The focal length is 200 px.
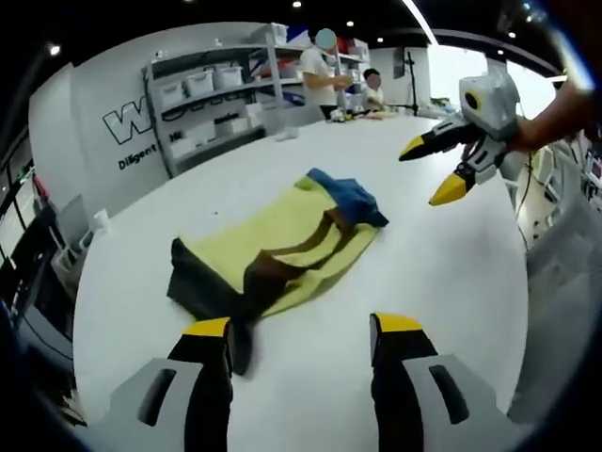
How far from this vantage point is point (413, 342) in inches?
2.74

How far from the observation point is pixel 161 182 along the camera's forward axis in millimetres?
1959

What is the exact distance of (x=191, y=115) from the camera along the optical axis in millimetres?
1964

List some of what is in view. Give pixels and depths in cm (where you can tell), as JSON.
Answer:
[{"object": "white table", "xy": [442, 273], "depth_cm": 20.3}, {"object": "garment", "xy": [282, 244]}]

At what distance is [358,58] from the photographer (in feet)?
10.287

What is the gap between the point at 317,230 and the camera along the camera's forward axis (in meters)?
0.281

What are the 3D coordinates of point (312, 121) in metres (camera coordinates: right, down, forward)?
(0.064, -0.801, 1.413)

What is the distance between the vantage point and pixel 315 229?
310 mm

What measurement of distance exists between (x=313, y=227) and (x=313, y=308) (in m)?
0.141

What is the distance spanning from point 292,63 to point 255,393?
367.4 cm

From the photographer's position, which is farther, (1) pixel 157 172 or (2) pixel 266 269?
(1) pixel 157 172

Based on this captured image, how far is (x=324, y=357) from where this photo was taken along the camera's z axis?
0.157m

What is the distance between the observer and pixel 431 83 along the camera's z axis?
3.354 meters

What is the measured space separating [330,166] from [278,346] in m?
0.473

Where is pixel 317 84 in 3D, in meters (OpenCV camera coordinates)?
(0.106, -1.152, 1.345)

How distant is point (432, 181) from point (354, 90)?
4296mm

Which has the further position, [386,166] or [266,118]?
[266,118]
